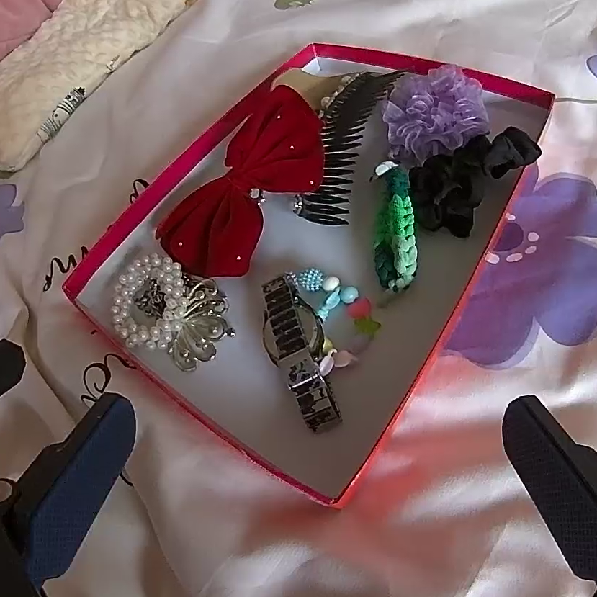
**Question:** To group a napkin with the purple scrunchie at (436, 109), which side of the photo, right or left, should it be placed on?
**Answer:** Right

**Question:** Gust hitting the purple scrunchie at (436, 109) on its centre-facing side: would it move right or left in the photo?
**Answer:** Right

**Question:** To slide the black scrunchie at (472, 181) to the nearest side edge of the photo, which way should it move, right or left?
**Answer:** Right

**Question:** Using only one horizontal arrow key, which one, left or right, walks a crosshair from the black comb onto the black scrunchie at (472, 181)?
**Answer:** Right

